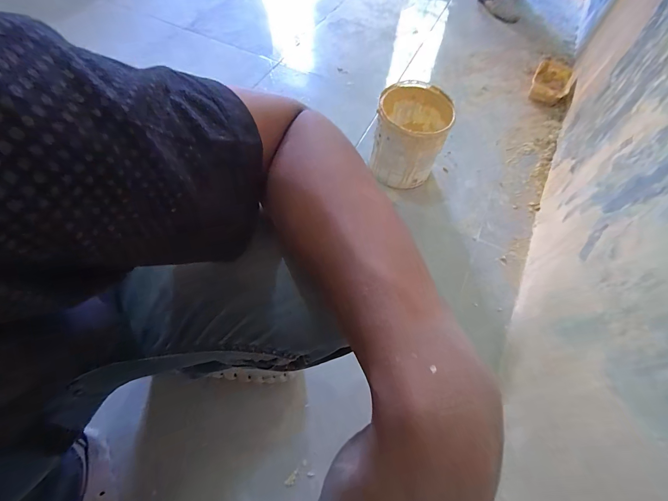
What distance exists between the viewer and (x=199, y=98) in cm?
17.9

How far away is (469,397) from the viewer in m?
0.13

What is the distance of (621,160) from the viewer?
1.952ft

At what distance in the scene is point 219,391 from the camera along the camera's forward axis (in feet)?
1.92

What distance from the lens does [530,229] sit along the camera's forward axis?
83.0 cm

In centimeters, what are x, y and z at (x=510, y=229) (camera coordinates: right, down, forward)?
(45.4, -5.3, 83.3)

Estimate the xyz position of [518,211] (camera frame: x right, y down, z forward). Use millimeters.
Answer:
(492, -104, 864)

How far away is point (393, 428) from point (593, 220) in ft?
2.22

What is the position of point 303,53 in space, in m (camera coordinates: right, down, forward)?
(-0.114, -0.736, 1.211)

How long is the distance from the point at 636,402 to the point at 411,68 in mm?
1187

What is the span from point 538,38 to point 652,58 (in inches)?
31.88

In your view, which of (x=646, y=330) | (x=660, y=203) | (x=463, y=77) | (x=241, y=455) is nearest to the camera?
(x=646, y=330)

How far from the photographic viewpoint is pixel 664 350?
34.5 centimetres

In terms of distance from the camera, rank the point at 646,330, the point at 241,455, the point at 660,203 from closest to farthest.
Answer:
the point at 646,330 → the point at 660,203 → the point at 241,455

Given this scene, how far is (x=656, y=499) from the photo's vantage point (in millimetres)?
285

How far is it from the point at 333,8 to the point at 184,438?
1.57 meters

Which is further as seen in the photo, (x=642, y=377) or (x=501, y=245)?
(x=501, y=245)

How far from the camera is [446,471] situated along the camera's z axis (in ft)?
0.40

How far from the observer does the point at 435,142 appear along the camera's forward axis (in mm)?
749

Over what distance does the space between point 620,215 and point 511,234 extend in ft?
0.97

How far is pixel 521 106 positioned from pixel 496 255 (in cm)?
62.4

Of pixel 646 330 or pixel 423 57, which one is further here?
pixel 423 57

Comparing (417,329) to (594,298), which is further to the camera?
(594,298)
